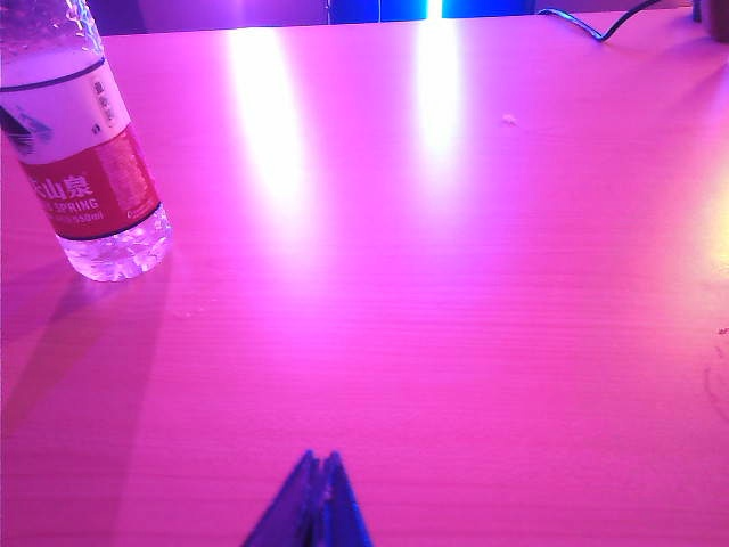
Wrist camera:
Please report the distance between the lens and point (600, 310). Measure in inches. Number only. 11.2
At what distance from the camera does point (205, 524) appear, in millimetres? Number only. 204
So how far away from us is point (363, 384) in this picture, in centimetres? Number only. 25.4
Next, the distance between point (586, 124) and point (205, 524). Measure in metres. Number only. 0.441
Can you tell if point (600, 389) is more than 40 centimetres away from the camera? no
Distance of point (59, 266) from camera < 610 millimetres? yes
